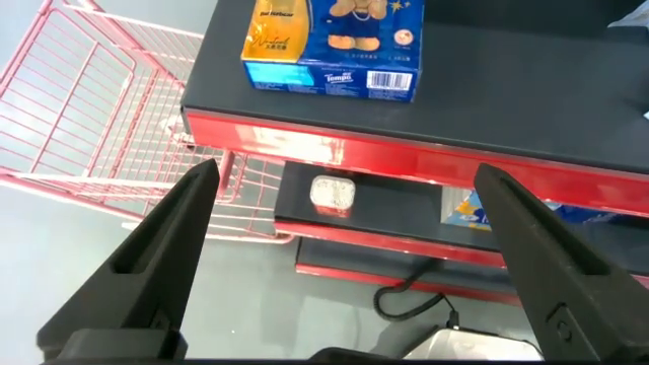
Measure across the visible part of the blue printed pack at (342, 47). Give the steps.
Physical size ≈ 16.0 cm
Opposite edges: (245, 45), (420, 50)
Apparent size = √((420 − 245)² + (50 − 45)²) = 175 px
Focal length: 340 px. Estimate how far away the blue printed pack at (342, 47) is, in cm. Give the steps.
Depth = focal length × physical size ÷ apparent size = 340 × 16.0 ÷ 175 = 31.1 cm
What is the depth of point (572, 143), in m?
0.309
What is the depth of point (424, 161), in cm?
33.0
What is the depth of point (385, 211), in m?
0.741
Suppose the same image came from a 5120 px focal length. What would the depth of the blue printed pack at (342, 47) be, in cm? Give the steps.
Depth = focal length × physical size ÷ apparent size = 5120 × 16.0 ÷ 175 = 468.1 cm
